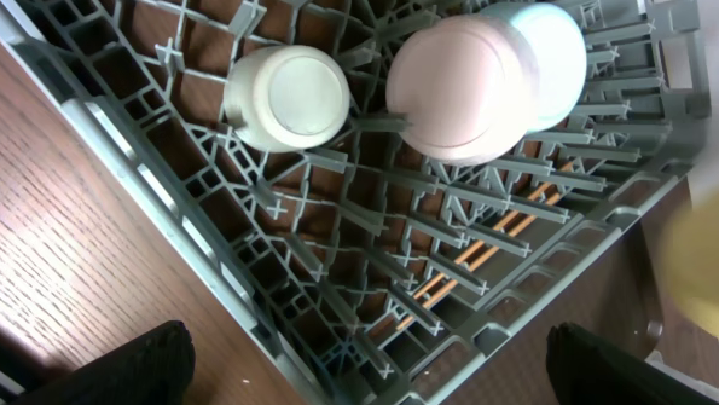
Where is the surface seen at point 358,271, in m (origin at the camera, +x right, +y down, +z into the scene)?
(-0.001, 0.067, 0.379)

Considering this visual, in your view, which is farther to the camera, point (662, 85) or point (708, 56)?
point (708, 56)

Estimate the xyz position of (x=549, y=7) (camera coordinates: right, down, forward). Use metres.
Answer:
(0.151, -0.154, 0.308)

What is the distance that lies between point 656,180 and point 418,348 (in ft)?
1.04

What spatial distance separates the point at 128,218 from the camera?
0.30 meters

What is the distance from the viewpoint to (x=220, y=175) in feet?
1.01

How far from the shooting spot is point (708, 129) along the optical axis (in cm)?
41.7

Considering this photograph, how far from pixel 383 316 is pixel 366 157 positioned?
0.16 meters

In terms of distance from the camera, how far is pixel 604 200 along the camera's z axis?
0.43 m

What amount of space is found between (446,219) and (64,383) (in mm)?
371

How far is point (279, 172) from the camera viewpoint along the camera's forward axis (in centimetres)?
33.2

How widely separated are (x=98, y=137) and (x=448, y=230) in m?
0.28

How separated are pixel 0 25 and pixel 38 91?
0.11m

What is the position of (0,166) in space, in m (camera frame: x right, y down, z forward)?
(-0.242, -0.024, 0.266)

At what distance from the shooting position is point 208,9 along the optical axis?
11.58 inches

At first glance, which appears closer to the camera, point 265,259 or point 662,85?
point 265,259

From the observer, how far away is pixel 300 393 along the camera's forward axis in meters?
0.27

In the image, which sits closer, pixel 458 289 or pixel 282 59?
pixel 282 59

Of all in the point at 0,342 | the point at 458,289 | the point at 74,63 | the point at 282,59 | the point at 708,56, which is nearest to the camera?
the point at 282,59

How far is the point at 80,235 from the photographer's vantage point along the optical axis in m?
0.29

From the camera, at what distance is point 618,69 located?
459mm

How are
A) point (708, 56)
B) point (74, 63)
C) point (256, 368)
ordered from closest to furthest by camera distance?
1. point (74, 63)
2. point (256, 368)
3. point (708, 56)

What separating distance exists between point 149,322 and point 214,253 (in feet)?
0.40
